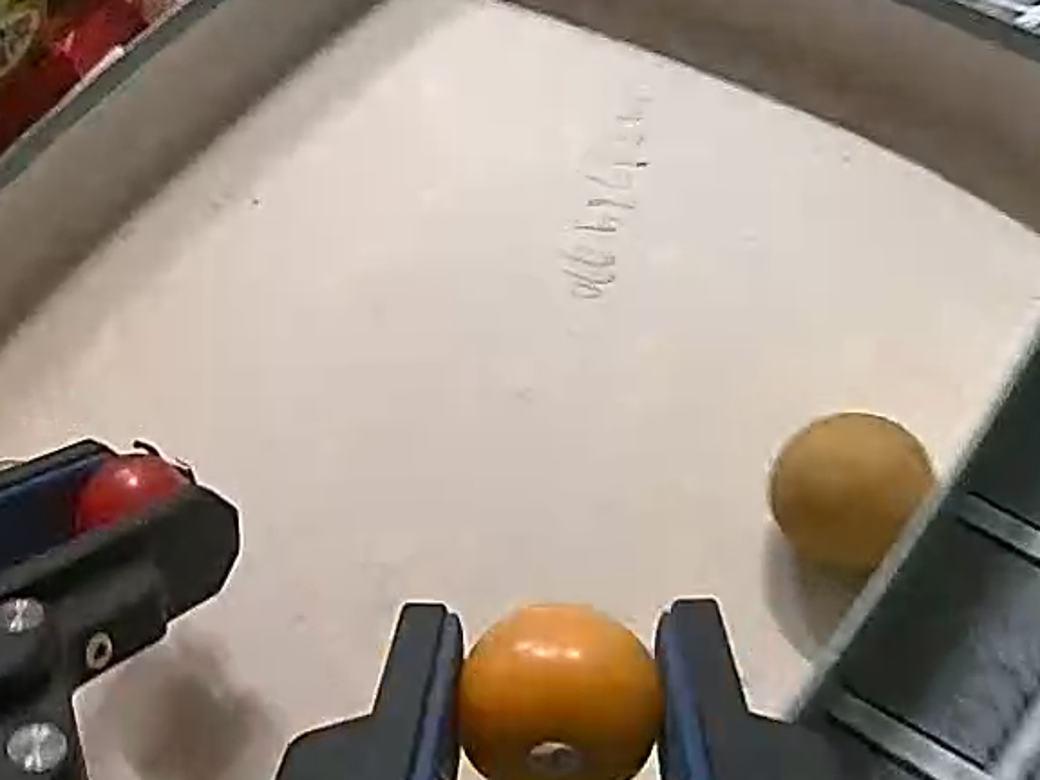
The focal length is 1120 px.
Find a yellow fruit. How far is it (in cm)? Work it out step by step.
Position in the image: (854, 476)
Edges: (798, 553), (889, 422)
Span in pixels = sqrt((889 - 798)^2 + (553 - 422)^2) = 160 px
Actual span ≈ 2.6 cm
Distance from the camera = focal length * actual span / span in pixels = 1120 * 2.6 / 160 = 18.2 cm
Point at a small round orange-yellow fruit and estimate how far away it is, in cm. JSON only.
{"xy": [554, 688], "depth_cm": 10.5}
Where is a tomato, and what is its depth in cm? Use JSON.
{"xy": [131, 484], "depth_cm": 16.8}
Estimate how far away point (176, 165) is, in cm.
27.1
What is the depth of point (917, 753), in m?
0.164
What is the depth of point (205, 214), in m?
0.259
